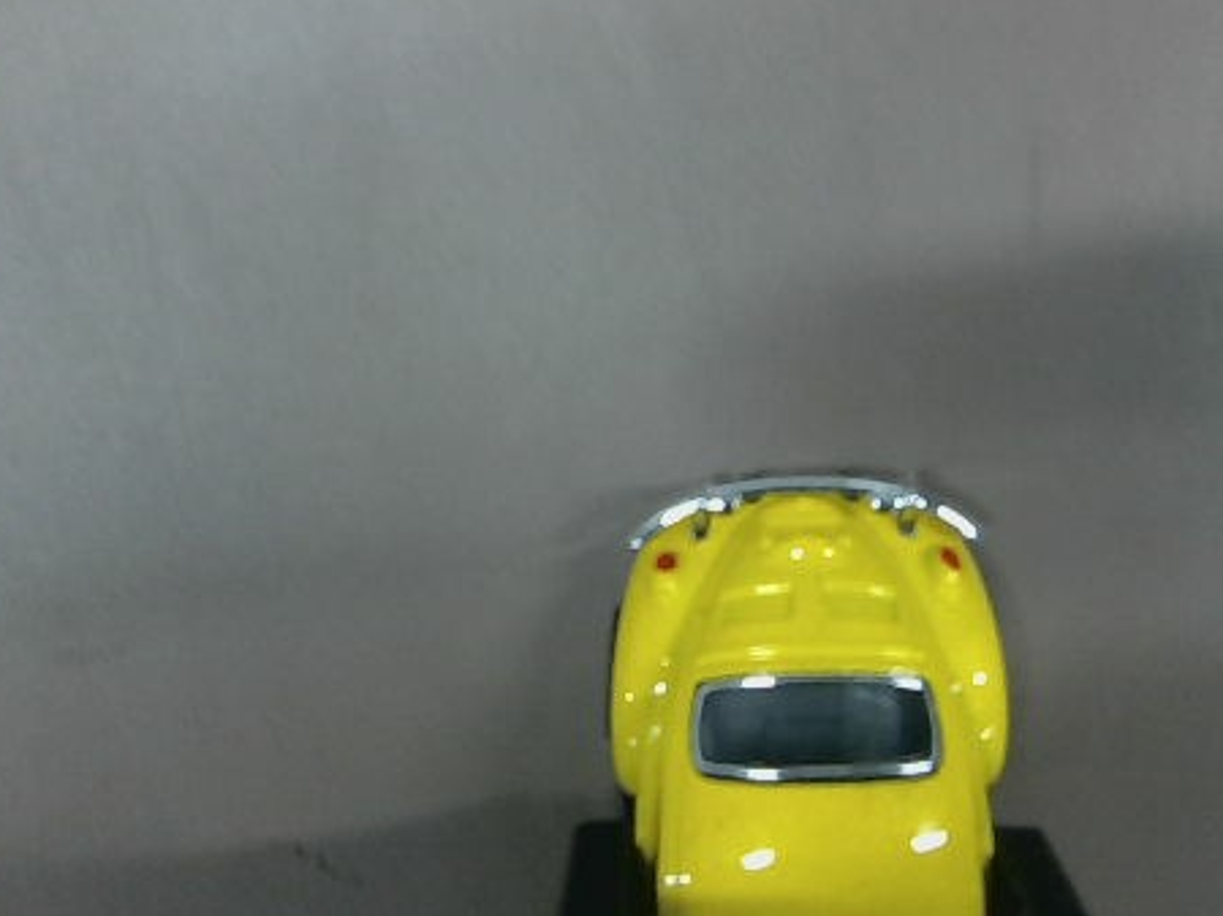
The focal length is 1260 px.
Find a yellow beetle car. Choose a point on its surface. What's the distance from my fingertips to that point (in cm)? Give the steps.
Where the fingertips would meet: pixel (805, 901), depth ~ 16.0 cm
Yellow beetle car: pixel (805, 664), depth ~ 13.7 cm
Ahead = object depth - fingertip depth = 13.7 - 16.0 = -2.3 cm
Right of the fingertips ~ -0.2 cm
Down from the fingertips ~ -3.4 cm
Total distance = sqrt(ahead**2 + right**2 + down**2) = sqrt((-2.3)**2 + (-0.2)**2 + (-3.4)**2) = 4.1 cm
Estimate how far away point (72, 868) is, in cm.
16.7
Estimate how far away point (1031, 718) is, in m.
0.163
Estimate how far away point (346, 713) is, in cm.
16.4
